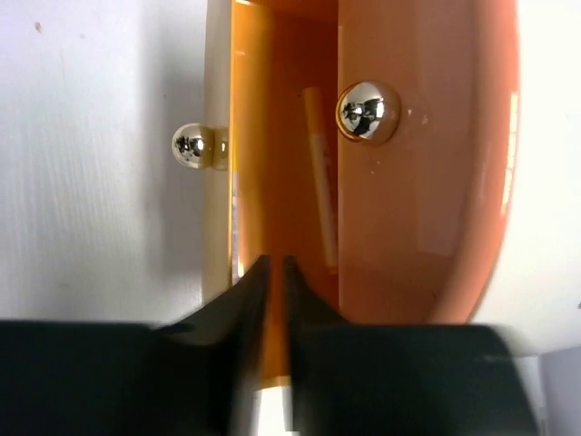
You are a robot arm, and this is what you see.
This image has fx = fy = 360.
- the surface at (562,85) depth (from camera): 9.3 centimetres.
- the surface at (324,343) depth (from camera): 3.7 centimetres.
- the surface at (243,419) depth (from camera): 9.0 centimetres.
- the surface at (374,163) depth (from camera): 13.2 centimetres.
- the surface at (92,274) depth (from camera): 28.0 centimetres.
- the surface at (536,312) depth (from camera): 11.4 centimetres.
